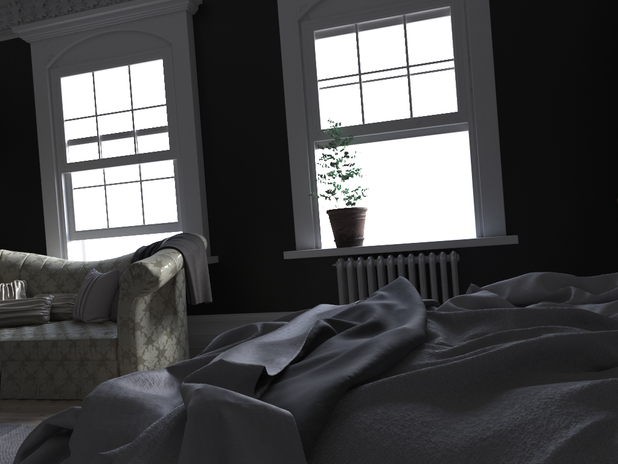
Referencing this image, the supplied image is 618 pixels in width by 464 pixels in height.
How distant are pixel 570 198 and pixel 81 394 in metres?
4.11

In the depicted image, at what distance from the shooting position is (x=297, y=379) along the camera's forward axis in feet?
3.91

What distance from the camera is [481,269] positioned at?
4.67 metres

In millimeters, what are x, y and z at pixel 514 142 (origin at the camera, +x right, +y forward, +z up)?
(1755, 4570, 852)

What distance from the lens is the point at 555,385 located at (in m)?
1.03

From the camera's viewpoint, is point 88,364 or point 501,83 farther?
point 501,83

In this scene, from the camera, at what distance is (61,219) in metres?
5.70

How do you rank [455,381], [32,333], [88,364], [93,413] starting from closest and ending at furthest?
1. [93,413]
2. [455,381]
3. [88,364]
4. [32,333]

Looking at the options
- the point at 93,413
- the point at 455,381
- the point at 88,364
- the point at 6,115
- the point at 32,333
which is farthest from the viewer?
the point at 6,115

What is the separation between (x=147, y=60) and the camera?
211 inches

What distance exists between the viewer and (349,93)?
4852 millimetres

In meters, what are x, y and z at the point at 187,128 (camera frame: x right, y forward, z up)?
(-1.19, 5.23, 1.12)

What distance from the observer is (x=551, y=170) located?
4498mm

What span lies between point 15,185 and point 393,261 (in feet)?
14.1

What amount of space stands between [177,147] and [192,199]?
0.54 meters

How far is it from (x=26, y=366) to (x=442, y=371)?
3.75 m

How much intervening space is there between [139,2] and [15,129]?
2062 millimetres

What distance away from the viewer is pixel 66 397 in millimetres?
3793

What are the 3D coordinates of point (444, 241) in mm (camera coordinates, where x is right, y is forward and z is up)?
(1129, 4457, 6)

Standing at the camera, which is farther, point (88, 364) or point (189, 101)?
point (189, 101)

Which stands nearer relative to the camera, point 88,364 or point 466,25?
point 88,364

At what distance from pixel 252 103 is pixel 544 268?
3.06m

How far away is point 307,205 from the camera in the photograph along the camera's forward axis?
4.93 meters
